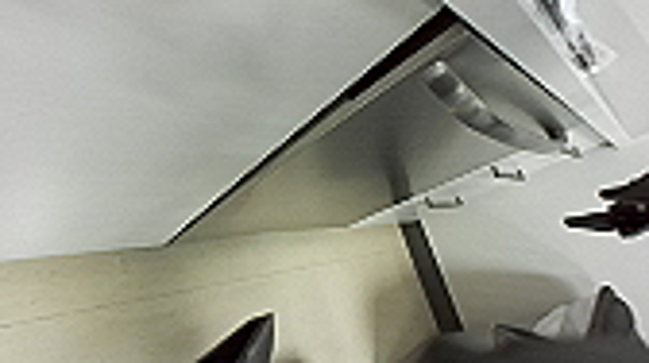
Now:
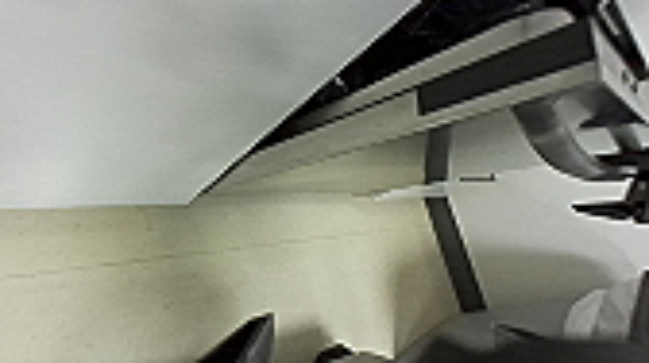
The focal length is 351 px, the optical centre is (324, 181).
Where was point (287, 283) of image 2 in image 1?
hidden
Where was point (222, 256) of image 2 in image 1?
[199, 294]
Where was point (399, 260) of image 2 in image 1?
[377, 286]
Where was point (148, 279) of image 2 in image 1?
[125, 322]
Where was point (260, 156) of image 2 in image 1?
[231, 201]
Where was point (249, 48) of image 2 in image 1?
[211, 120]
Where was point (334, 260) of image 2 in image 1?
[311, 290]
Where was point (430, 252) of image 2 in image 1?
[407, 276]
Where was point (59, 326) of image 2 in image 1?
out of view
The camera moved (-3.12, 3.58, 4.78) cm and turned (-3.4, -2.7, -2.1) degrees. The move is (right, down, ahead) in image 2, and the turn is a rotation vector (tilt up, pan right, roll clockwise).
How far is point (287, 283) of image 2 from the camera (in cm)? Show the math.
Match in image 1: hidden, so can't triangulate
Depth by eye: about 98.2 cm
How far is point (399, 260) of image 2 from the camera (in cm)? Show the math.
Match in image 1: (377, 286)
Lens distortion: small
With the camera's turn undone = (377, 286) rotated by (3.4, 2.7, 2.1) degrees = (390, 267)
Disparity in x = 390 - 399 = -9 px, too small to triangulate
Depth by eye: about 133.9 cm
